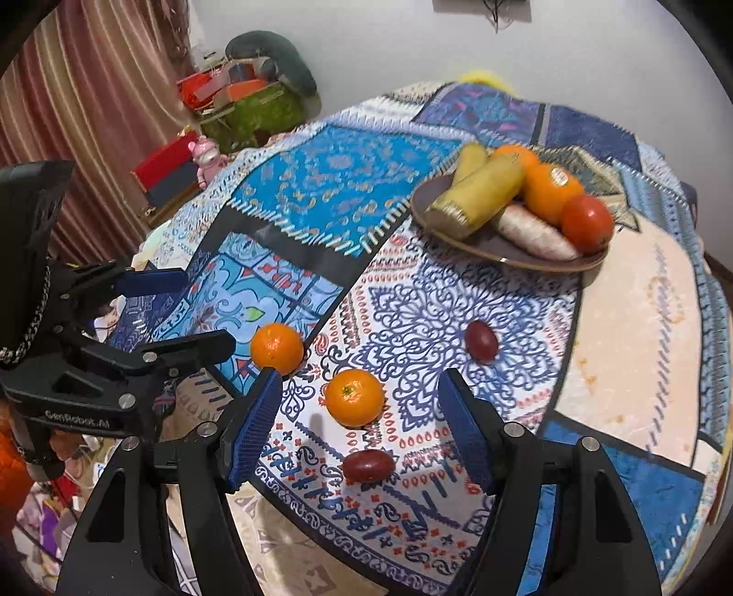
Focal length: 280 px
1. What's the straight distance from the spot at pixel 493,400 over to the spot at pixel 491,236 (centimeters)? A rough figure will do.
13 cm.
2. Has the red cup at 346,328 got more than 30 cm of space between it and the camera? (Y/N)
I can't tell, because I don't see any red cup.
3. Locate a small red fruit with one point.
368,464
